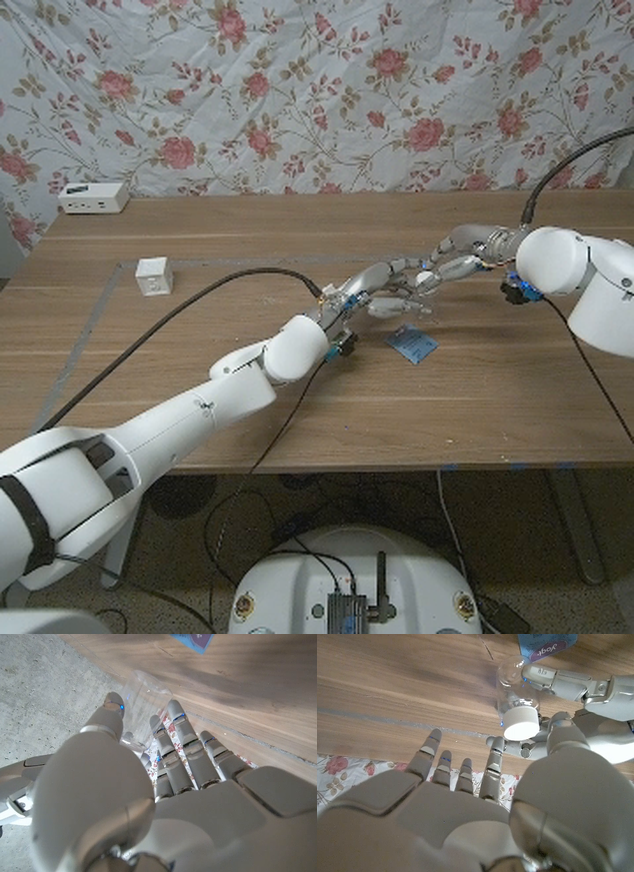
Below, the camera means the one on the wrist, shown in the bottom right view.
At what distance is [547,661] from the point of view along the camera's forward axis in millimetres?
215

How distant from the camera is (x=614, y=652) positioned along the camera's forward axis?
20.2cm

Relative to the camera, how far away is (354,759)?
1.741ft

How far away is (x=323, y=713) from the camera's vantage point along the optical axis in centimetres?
32.6

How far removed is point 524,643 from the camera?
0.194 metres

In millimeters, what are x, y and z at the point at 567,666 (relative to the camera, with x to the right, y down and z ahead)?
(138, -120, 220)

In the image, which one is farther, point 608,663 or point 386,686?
point 386,686

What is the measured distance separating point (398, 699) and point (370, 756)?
32.6cm

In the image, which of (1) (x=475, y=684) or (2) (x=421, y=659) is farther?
(1) (x=475, y=684)

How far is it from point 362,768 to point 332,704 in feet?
0.964

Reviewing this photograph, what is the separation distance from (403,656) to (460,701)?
0.108 meters

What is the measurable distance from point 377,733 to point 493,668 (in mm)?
332

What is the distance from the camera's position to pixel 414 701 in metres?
0.290

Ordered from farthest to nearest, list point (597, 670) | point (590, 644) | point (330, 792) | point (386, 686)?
point (330, 792) > point (386, 686) > point (597, 670) > point (590, 644)

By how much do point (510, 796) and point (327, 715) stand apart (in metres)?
0.622

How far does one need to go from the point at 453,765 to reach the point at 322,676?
1.310 ft

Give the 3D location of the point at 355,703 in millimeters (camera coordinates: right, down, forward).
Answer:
(-233, -89, 296)

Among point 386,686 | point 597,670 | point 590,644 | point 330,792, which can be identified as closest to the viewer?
point 590,644

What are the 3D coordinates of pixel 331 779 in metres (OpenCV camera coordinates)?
(-0.474, 0.082, 0.494)

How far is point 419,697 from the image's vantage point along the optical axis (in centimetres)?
27.9

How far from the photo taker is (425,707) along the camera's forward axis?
30.2 centimetres

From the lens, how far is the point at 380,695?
10.92 inches
